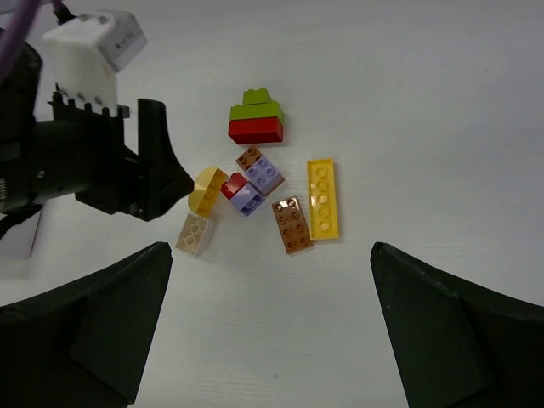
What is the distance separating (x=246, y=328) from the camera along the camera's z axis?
38.3 cm

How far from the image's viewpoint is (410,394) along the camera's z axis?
0.108 m

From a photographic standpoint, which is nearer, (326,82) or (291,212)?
(291,212)

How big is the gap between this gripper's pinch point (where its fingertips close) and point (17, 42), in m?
0.160

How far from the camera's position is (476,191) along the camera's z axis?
0.350 m

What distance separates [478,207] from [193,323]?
344 millimetres

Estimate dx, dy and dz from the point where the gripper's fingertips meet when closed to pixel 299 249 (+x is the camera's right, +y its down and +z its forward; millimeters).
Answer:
(35, 32, 232)

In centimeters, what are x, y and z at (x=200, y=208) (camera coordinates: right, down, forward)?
(-8.4, 0.7, 41.0)

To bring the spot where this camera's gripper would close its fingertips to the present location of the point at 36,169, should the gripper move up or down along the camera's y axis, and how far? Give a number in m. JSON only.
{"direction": "up", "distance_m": 0.042}

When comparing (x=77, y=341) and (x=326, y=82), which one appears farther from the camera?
(x=326, y=82)

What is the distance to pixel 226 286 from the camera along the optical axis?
402 millimetres

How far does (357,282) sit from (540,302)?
167 millimetres

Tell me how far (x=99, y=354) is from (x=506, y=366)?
96 millimetres

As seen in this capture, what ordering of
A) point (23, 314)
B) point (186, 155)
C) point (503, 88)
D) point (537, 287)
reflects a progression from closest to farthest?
point (23, 314) → point (537, 287) → point (503, 88) → point (186, 155)

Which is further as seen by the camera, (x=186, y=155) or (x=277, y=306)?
(x=186, y=155)

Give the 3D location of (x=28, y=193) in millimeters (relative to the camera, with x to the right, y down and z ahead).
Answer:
(-156, -6, 215)

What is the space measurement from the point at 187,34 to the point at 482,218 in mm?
480

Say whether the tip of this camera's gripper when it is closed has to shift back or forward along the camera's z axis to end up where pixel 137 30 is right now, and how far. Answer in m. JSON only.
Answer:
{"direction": "forward", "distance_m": 0.097}

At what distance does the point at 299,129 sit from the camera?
1.397 ft

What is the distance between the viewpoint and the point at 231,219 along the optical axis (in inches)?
16.59

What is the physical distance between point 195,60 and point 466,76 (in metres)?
0.366

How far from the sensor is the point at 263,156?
399mm

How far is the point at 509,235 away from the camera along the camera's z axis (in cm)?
33.1

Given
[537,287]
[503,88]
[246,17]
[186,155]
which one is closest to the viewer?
[537,287]

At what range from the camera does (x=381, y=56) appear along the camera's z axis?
419mm

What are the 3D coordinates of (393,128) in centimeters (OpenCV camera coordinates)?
(14.7, -8.7, 39.1)

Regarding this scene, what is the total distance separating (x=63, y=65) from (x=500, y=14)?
464 millimetres
